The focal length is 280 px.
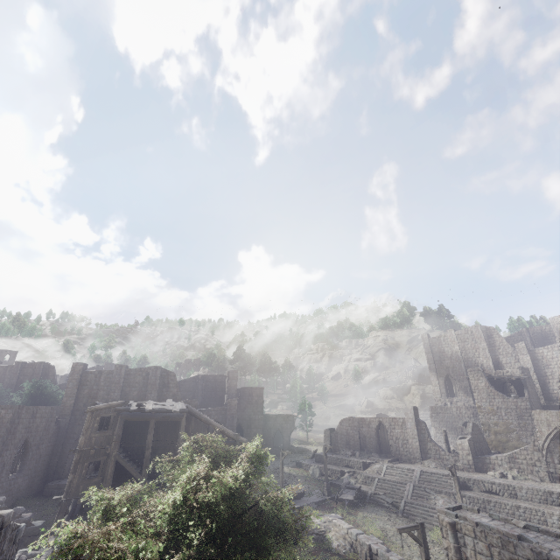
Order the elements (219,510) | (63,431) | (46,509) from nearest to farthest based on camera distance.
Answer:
(219,510)
(46,509)
(63,431)

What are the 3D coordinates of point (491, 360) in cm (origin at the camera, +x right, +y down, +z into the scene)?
(3523, 1350, 4669)

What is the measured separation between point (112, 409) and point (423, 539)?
21.3 m

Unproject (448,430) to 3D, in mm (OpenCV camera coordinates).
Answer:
(27634, 24620, 45938)

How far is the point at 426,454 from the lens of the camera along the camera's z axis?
109 ft

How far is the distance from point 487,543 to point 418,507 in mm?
16107

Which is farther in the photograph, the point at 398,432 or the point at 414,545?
the point at 398,432

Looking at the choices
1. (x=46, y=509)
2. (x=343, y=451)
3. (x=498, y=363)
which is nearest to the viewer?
(x=46, y=509)

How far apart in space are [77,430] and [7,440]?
27.8 ft

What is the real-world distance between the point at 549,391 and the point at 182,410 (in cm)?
5081

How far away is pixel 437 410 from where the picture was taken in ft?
157

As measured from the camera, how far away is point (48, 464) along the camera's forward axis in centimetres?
3031

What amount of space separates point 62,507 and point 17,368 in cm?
5007

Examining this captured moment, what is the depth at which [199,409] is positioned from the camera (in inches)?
1398

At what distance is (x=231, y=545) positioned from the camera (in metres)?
8.37

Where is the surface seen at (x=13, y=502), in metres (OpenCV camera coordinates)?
(-24.41, 20.40, 25.66)

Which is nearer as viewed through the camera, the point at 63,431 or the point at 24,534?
the point at 24,534

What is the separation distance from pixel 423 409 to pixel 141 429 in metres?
67.0

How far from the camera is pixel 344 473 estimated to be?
35.1 meters

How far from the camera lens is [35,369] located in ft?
174

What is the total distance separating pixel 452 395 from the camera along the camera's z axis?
167ft

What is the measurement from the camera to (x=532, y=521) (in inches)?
856

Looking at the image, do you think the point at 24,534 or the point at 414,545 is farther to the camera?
the point at 414,545
